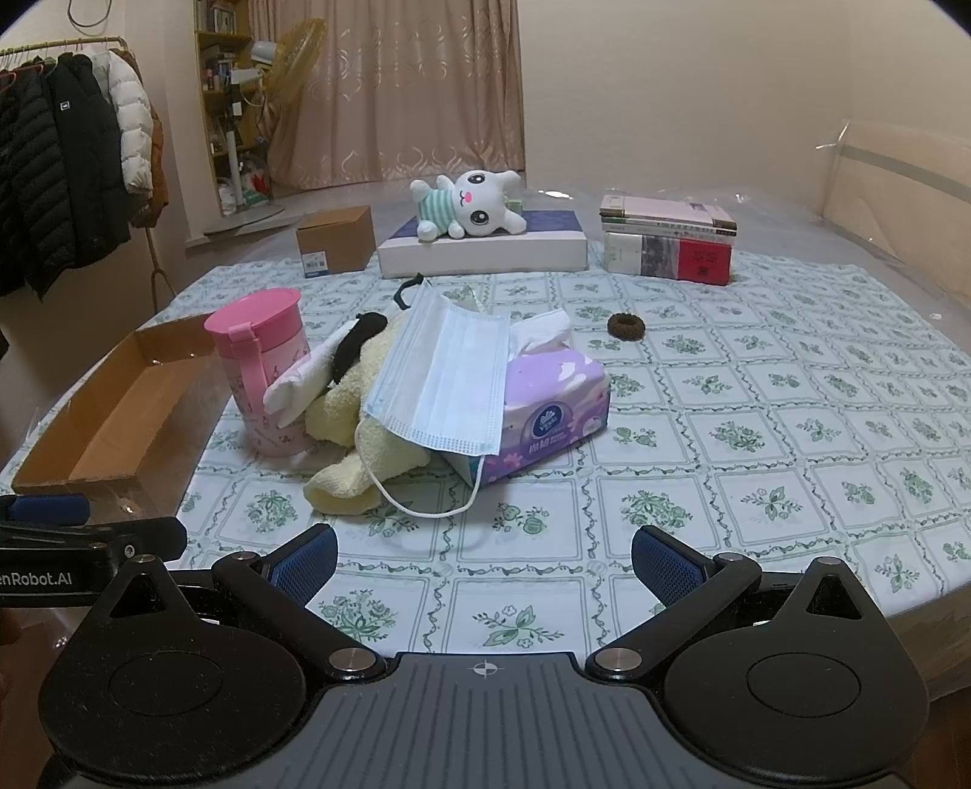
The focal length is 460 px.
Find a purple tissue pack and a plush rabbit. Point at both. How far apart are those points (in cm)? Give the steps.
Purple tissue pack: pixel (558, 392), depth: about 34.1 cm
Plush rabbit: pixel (470, 206), depth: about 70.0 cm
Gap across the image: about 34.2 cm
Depth gap = 70.0 - 34.1 = 35.9 cm
Total distance = sqrt(gap across the image^2 + depth gap^2) = sqrt(34.2^2 + 35.9^2) = 49.6 cm
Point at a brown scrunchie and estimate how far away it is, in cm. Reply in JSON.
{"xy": [625, 327], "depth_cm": 52.8}
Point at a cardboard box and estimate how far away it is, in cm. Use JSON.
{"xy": [129, 436], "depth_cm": 42.7}
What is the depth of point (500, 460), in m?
0.336
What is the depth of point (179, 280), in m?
1.653
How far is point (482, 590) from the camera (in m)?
0.278
